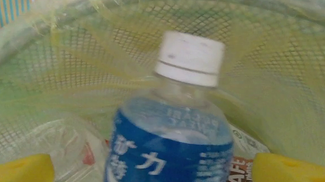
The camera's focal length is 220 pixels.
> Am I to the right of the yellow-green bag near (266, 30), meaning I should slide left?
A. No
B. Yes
A. No
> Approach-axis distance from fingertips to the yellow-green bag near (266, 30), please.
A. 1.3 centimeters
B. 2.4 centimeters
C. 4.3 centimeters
B. 2.4 centimeters
